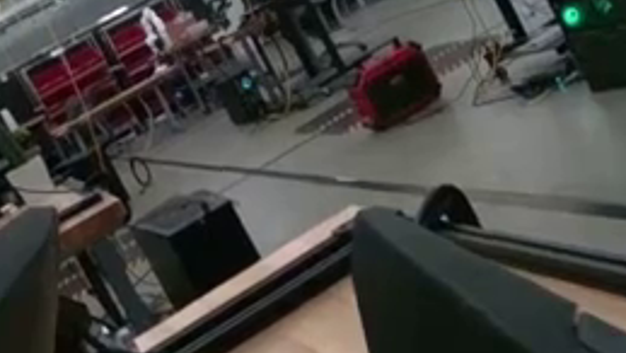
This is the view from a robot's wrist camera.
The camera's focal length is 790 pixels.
How far is pixel <518, 136> from me, looking through this camera?
A. 2.6 ft
B. 12.4 ft
C. 5.7 ft
B

Which is farther from the spot the photo was taken from, pixel <561, 95> or pixel <66, 37>?
A. pixel <561, 95>
B. pixel <66, 37>
B

which is deeper pixel <453, 269> or pixel <250, 42>
A. pixel <453, 269>
B. pixel <250, 42>
B

How much farther from the viewer is pixel <189, 221> than pixel <433, 259>?
A. 8.4 ft
B. 80.1 ft
C. 37.8 ft
D. 17.8 ft
A

In three-dimensional space, how far apart are pixel <433, 259> and pixel <518, 136>?
A. 12.5 ft
B. 6.3 ft
A

